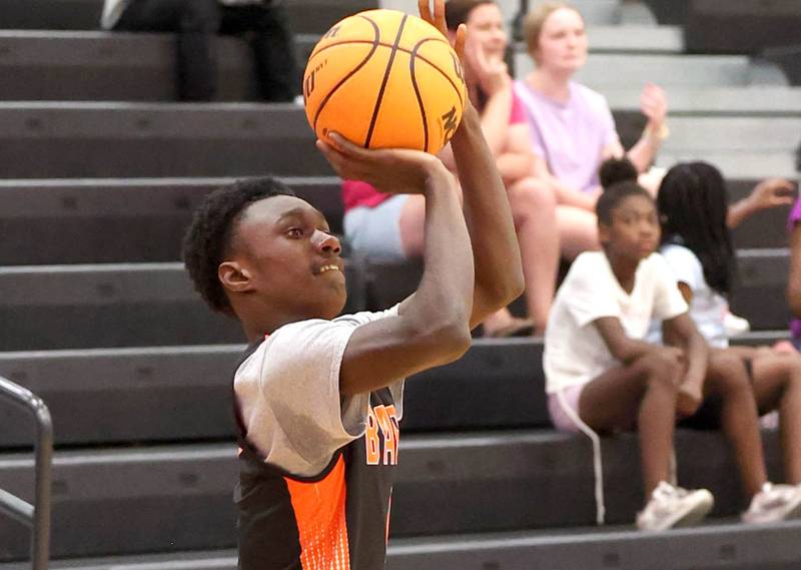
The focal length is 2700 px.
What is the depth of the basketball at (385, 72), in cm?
422.8
